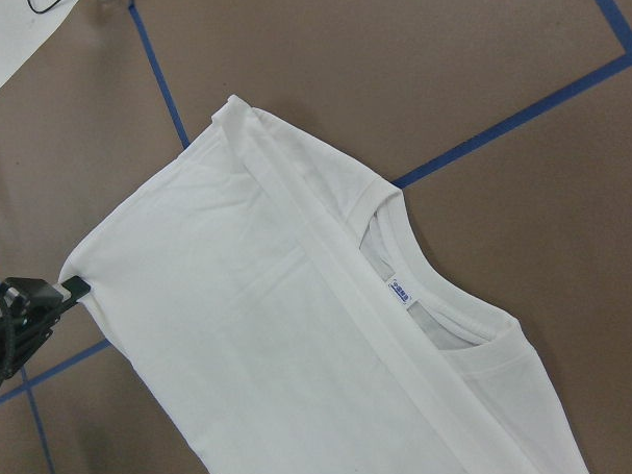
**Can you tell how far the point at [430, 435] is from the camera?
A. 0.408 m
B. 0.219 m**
A. 0.408 m

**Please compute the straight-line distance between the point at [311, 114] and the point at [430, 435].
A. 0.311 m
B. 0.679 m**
A. 0.311 m

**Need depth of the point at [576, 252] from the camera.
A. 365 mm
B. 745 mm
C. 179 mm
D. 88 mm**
A. 365 mm

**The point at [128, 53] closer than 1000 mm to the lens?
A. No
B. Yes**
B. Yes

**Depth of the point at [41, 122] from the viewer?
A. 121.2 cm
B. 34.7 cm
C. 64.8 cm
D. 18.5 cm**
C. 64.8 cm

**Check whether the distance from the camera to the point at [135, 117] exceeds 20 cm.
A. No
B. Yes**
B. Yes

